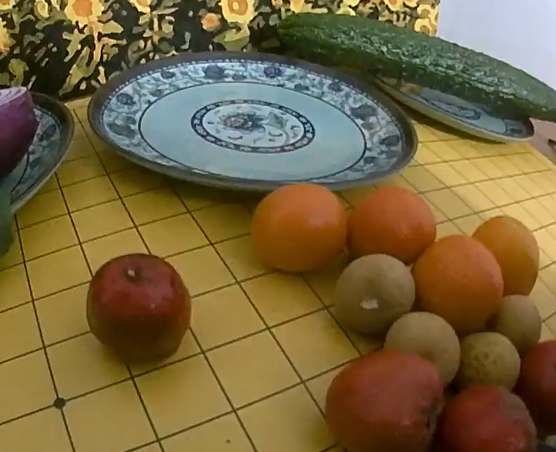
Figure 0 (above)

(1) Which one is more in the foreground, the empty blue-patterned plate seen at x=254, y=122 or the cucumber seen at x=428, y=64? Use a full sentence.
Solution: Looking at the empty blue-patterned plate seen at x=254, y=122 and the cucumber seen at x=428, y=64, what sits nearer the lens is the empty blue-patterned plate.
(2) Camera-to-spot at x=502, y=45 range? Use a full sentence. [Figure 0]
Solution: From where the picture was taken, the spot at x=502, y=45 is about 423 mm away.
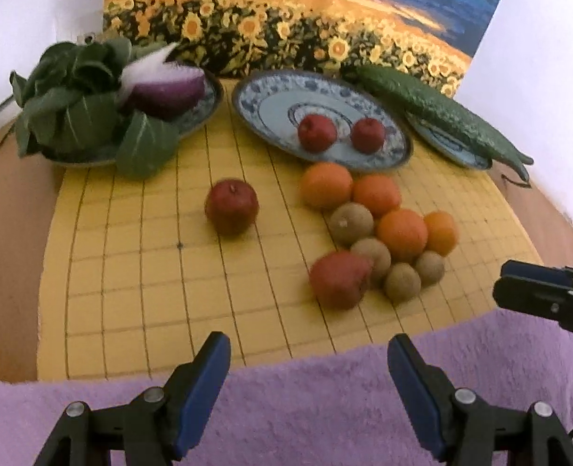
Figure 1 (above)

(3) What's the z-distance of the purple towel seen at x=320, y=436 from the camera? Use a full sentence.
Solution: From the lens, the purple towel seen at x=320, y=436 is about 107 mm away.
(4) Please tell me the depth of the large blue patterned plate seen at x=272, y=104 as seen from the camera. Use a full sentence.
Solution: Along the camera's viewing axis, the large blue patterned plate seen at x=272, y=104 is 262 mm out.
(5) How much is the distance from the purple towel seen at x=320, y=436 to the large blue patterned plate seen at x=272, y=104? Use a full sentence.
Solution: From the purple towel seen at x=320, y=436 to the large blue patterned plate seen at x=272, y=104 it is 269 mm.
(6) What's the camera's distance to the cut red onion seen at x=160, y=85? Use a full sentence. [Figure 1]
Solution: The cut red onion seen at x=160, y=85 sits 166 mm from the camera.
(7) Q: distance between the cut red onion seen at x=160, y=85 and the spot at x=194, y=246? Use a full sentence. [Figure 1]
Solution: The distance separating the cut red onion seen at x=160, y=85 and the spot at x=194, y=246 is roughly 114 mm.
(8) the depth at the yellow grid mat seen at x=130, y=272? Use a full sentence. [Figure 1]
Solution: As far as I can tell, the yellow grid mat seen at x=130, y=272 is 143 mm from the camera.
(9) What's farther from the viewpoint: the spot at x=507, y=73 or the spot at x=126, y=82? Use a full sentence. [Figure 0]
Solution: As for the spot at x=507, y=73 and the spot at x=126, y=82, the farther away is the spot at x=507, y=73.
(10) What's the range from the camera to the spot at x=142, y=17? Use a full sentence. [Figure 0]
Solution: The spot at x=142, y=17 has a depth from the camera of 280 mm.
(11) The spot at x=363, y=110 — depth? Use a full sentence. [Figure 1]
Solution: The image puts the spot at x=363, y=110 at a depth of 297 mm.
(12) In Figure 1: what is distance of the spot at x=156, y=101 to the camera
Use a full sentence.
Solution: From where the picture was taken, the spot at x=156, y=101 is about 170 mm away.
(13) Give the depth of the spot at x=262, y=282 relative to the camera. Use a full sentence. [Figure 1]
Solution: The distance from the camera to the spot at x=262, y=282 is 157 mm.
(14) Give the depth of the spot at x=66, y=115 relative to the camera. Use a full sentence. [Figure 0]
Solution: The spot at x=66, y=115 lies at roughly 212 mm from the camera.
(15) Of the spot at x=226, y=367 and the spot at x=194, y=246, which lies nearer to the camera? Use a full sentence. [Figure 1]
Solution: The spot at x=226, y=367 and the spot at x=194, y=246 differ in depth, and the closer of them is the spot at x=226, y=367.
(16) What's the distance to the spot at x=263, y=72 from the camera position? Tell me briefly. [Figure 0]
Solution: The spot at x=263, y=72 is at a depth of 304 mm.
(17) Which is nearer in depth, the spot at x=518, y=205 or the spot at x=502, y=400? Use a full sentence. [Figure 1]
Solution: Weighing the spot at x=518, y=205 against the spot at x=502, y=400 for camera distance, the nearer is the spot at x=502, y=400.
